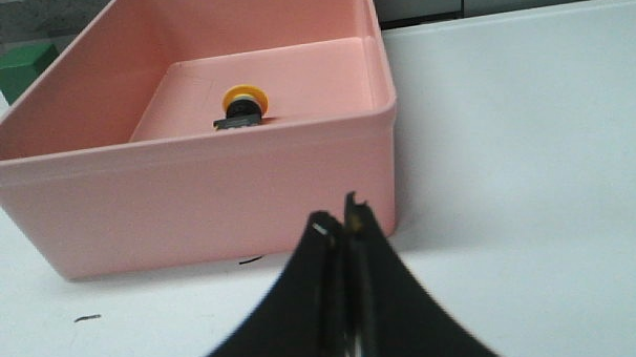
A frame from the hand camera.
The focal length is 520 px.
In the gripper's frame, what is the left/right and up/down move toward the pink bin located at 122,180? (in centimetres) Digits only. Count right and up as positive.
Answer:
[-11.9, -6.6]
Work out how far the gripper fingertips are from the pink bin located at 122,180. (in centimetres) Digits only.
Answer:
20.6
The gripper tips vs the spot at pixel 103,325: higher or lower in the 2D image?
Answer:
higher
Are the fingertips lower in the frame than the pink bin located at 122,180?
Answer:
yes
